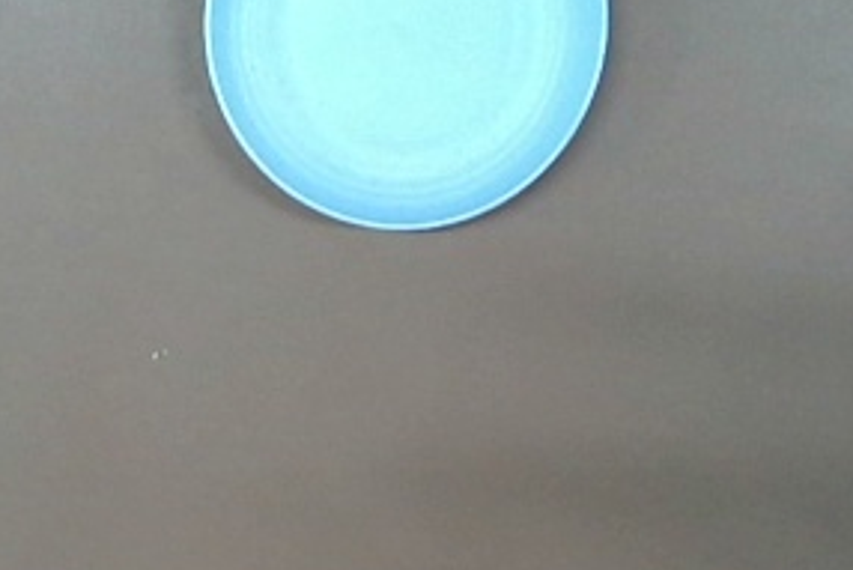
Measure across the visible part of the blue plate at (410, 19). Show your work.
Real size: about 20.2 cm
Edge pixels: (204, 22), (612, 22)
Size in pixels = 612 - 204 = 408 px
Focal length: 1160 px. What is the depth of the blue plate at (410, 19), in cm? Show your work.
Depth = focal length * real size / size in pixels = 1160 * 20.2 / 408 = 57.4 cm
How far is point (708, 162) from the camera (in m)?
0.605
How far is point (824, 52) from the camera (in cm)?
59.0
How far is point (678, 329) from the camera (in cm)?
62.6
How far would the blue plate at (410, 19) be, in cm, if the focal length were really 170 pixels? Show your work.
Depth = focal length * real size / size in pixels = 170 * 20.2 / 408 = 8.4 cm
